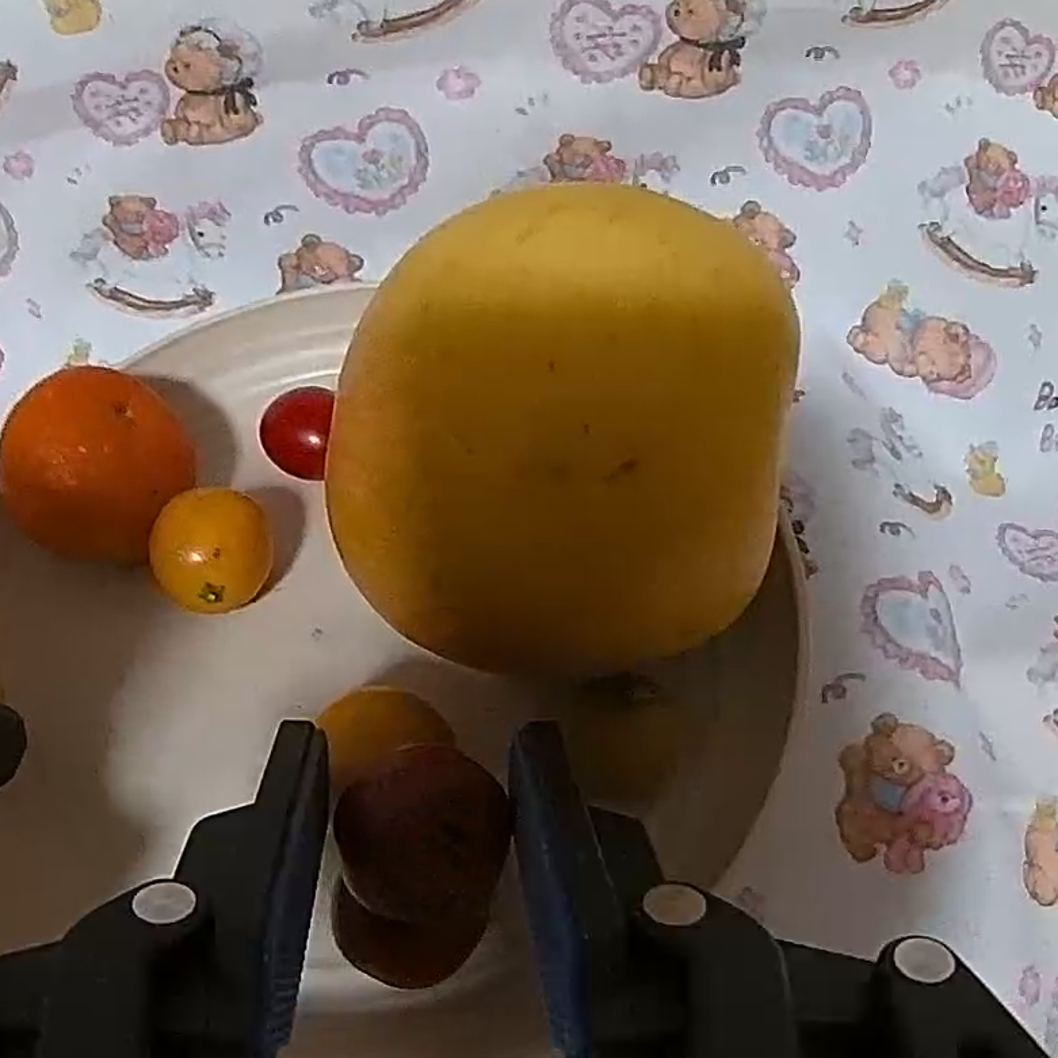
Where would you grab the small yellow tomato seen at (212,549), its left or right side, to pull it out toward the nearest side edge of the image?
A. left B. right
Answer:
A.
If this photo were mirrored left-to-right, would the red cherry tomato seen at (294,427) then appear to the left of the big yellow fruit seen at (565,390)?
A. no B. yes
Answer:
A.
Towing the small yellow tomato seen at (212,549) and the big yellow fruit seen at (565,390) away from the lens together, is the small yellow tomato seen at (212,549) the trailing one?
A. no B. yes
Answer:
A.
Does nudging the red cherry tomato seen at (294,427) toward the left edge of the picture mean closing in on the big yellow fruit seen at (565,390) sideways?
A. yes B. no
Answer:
B.
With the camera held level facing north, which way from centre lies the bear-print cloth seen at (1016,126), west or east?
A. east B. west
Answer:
A.
